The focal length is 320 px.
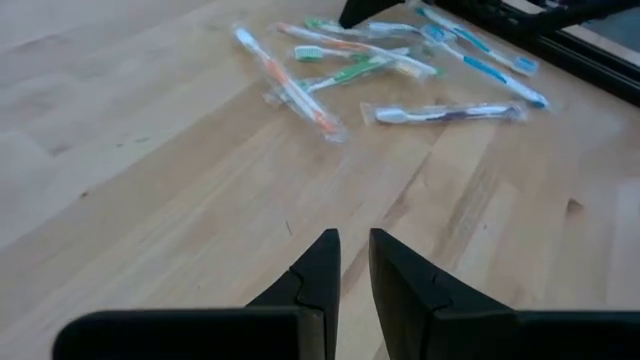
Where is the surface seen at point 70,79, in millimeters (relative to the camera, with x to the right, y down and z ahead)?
(-234, -96, 297)

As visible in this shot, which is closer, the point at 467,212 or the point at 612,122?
the point at 467,212

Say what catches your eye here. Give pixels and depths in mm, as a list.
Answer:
- toothbrushes (401, 69): 393 mm

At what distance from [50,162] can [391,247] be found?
0.925 feet

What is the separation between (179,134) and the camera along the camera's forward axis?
0.285 meters

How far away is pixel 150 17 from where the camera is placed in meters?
0.369

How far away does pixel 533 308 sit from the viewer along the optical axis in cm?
25.3

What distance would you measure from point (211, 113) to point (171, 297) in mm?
169

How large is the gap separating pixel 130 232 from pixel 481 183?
307 millimetres

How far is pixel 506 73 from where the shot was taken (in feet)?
1.425

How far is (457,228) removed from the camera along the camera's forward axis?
281mm

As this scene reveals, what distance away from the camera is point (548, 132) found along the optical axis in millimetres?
380

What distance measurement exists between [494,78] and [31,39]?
1.717ft

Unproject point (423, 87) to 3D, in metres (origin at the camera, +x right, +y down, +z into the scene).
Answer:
(0.120, -0.114, 0.384)

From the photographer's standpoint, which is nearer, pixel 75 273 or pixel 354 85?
pixel 75 273

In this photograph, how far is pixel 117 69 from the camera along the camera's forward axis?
31.4 centimetres

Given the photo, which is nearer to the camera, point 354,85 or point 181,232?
point 181,232

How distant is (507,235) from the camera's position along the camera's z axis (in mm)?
287
